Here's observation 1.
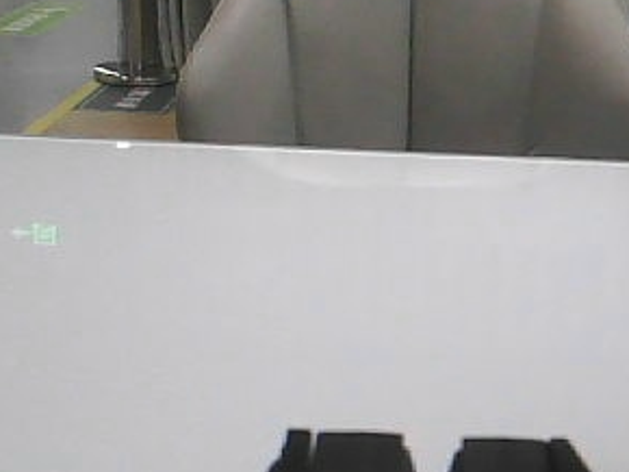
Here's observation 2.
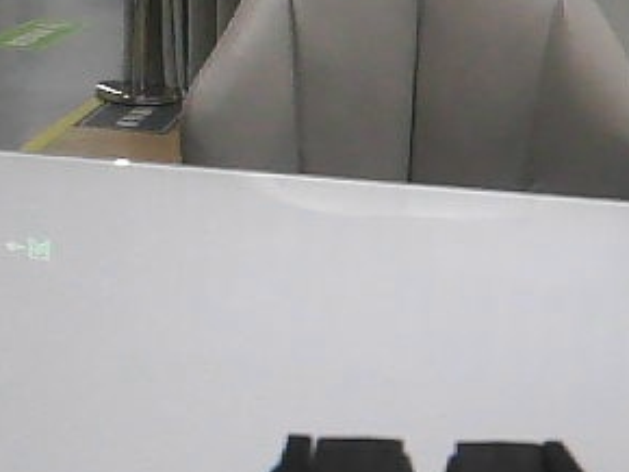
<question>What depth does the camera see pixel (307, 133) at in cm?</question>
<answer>approx. 111.2 cm</answer>
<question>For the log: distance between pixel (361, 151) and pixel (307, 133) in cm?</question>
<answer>approx. 6.3 cm</answer>
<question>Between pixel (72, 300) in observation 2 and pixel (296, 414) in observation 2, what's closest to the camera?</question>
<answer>pixel (296, 414) in observation 2</answer>
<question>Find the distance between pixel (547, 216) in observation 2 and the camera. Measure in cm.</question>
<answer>approx. 81.4 cm</answer>
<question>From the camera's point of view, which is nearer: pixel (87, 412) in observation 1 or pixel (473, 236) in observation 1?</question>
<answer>pixel (87, 412) in observation 1</answer>
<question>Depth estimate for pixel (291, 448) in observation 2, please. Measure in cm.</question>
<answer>approx. 11.1 cm</answer>
